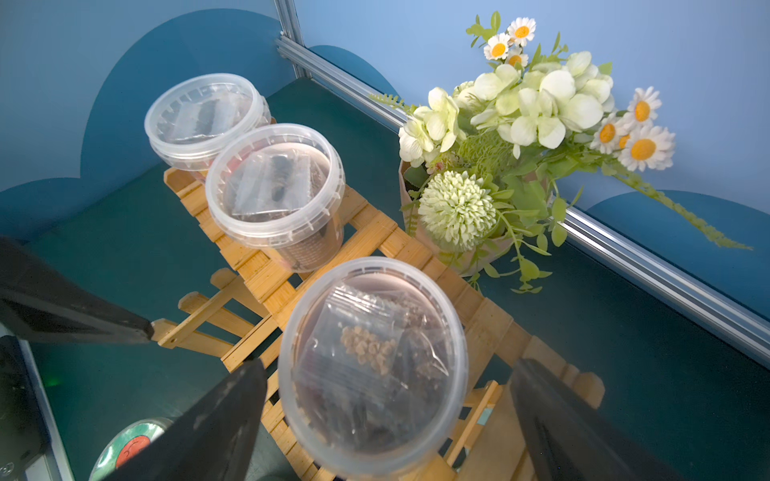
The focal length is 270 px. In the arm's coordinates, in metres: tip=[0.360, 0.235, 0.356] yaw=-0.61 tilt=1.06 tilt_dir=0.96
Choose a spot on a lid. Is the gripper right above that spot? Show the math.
Lid: pixel (373, 359)
Where the gripper would land: (387, 379)
Offset right in the image ≈ -0.005 m
Offset up in the image ≈ 0.005 m
Image right, in the arm's axes = (cos(yaw), sin(yaw)) = (cos(-0.61), sin(-0.61)) = (0.820, -0.573)
Image up, in the arm's axes = (-sin(yaw), cos(yaw)) = (0.573, 0.820)
Move = offset right × image right + offset up × image up = -0.005 × (0.820, -0.573) + 0.005 × (0.573, 0.820) = (-0.001, 0.007) m
New position = tip + move = (0.360, 0.235) + (-0.001, 0.007) = (0.359, 0.242) m
Distance to move = √((-0.001)² + 0.007²) = 0.007 m
Lined up (within 0.02 m)? 0.007 < 0.02, so yes
